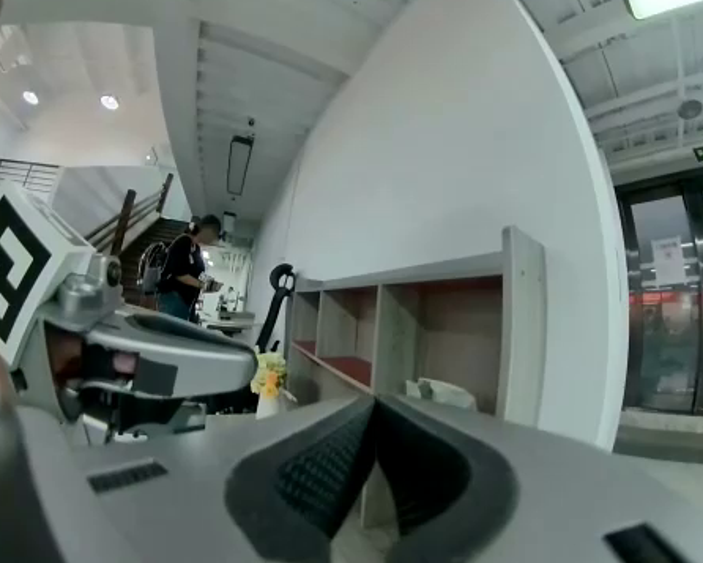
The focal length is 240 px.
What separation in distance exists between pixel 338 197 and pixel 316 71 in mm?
1288

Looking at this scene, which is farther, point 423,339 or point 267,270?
point 267,270

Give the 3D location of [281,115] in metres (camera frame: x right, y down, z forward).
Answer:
(-0.686, -1.546, 1.947)

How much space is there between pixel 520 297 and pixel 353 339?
0.571 m

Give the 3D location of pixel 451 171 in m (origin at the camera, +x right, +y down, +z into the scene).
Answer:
(0.228, -0.256, 0.489)

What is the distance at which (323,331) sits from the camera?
0.705 meters

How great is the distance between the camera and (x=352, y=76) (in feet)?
4.218

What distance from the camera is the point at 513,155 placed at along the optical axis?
0.356 meters

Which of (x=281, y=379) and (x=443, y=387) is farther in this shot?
(x=281, y=379)

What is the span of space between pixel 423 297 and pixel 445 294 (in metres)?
0.050

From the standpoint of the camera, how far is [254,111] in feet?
6.182

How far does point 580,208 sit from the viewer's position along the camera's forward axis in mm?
252

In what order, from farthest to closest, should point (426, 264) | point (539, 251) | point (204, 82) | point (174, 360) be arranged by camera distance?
point (204, 82), point (426, 264), point (539, 251), point (174, 360)

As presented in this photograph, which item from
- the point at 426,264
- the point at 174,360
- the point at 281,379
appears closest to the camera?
the point at 174,360

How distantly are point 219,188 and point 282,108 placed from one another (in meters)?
2.071

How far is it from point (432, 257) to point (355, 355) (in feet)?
1.333

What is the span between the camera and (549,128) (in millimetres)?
291

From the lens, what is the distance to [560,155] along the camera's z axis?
277 millimetres

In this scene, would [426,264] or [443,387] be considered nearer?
[443,387]

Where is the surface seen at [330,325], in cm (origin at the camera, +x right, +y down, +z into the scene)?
(-6.5, 13.3, 71.5)

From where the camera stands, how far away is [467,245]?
1.419ft

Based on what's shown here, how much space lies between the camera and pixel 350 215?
92.5 centimetres
